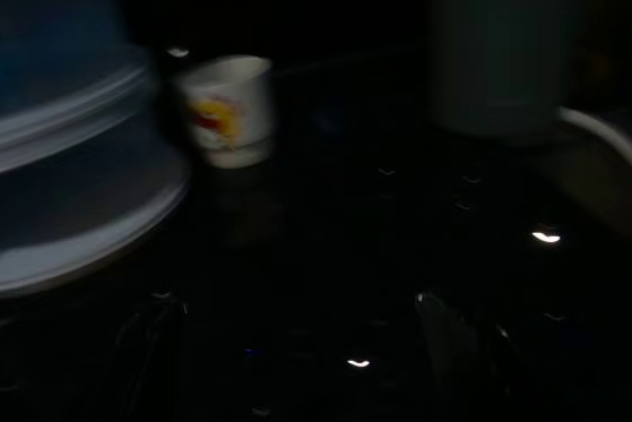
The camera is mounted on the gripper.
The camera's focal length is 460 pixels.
* **breadth of the small white cup seen at (226, 92):** 7.4 centimetres
* **the small white cup seen at (226, 92) overall length:** 10.9 centimetres
